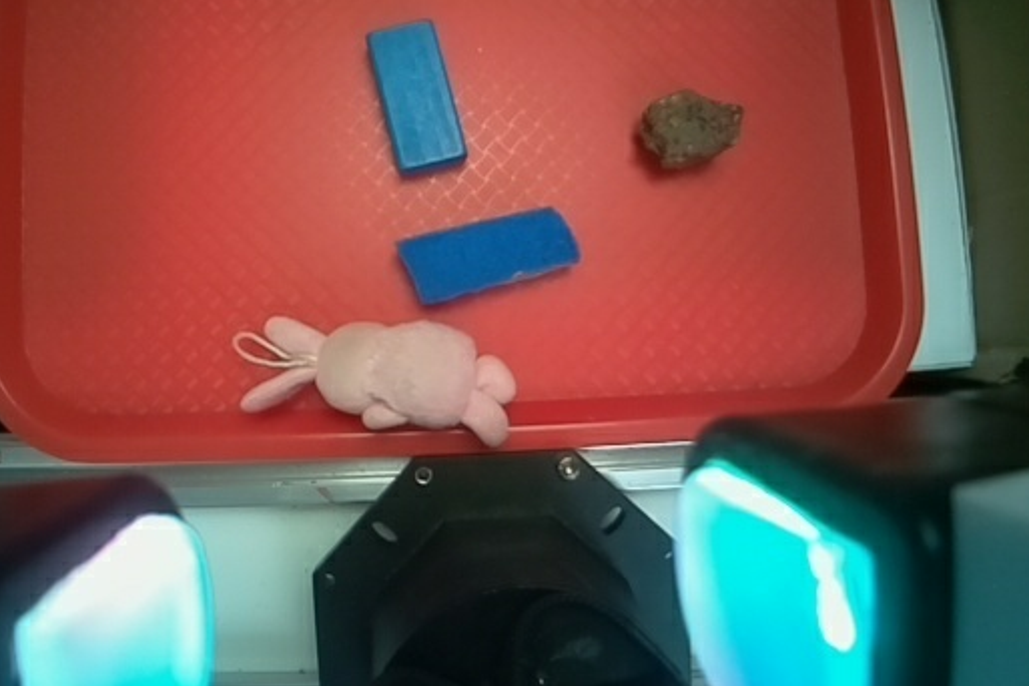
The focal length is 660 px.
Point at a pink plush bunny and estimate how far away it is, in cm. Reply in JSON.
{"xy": [388, 372], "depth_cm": 24.9}
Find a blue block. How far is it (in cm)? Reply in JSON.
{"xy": [416, 97], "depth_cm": 28.2}
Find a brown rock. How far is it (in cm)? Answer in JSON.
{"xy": [691, 125], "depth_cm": 27.4}
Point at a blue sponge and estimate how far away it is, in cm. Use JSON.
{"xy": [490, 255], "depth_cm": 27.7}
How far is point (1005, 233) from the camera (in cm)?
27.8
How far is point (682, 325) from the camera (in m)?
0.284
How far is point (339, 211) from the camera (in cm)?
28.6
